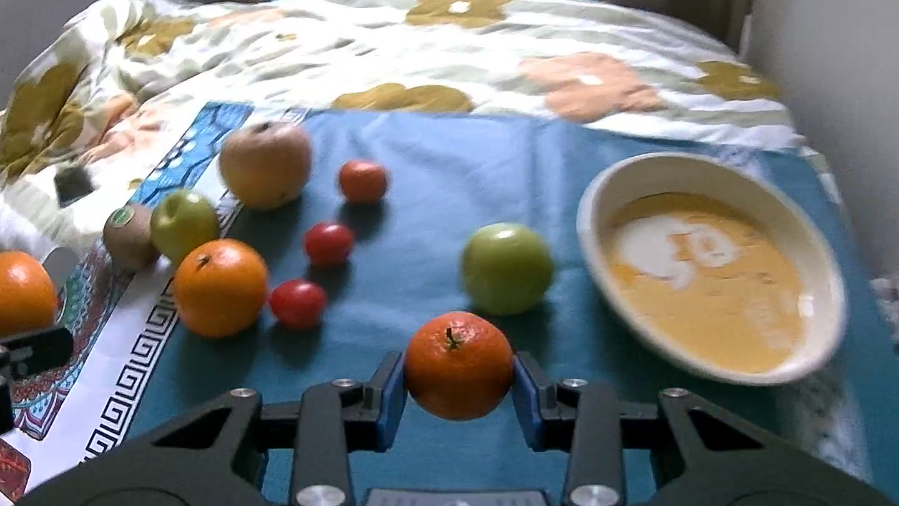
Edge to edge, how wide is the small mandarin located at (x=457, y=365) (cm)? 3.0 cm
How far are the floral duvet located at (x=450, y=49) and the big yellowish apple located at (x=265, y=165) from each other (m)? 0.750 m
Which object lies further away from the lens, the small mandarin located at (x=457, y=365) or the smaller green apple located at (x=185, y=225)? the smaller green apple
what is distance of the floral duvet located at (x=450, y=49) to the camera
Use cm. 93.9 cm
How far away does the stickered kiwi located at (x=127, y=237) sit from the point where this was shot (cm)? 27.6 cm
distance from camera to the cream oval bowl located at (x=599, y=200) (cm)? 29.8 cm
